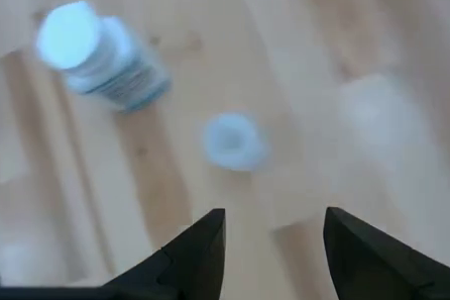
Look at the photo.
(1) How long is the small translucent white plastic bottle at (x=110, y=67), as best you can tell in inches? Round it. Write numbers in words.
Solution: Three inches.
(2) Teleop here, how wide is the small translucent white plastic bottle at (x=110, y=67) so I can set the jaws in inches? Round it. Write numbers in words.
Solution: Two inches.
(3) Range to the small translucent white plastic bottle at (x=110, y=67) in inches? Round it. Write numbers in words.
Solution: Eight inches.
